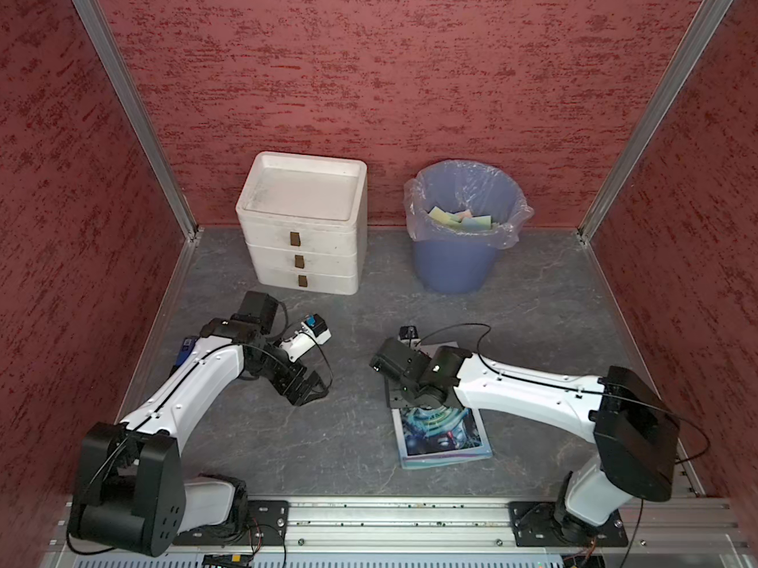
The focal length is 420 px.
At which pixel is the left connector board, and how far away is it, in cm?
(212, 564), 73.6 cm
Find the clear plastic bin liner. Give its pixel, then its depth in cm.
(454, 200), 106.3 cm
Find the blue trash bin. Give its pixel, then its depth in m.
(454, 261), 0.983 m
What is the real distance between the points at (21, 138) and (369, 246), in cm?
78.1
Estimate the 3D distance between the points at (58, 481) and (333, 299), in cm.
64.4
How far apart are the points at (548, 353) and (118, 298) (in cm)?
99.5
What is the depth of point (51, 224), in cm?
73.1
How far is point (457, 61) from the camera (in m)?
0.882
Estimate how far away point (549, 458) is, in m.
0.831
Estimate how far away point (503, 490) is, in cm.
79.6
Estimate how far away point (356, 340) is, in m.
0.990
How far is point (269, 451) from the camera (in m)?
0.834
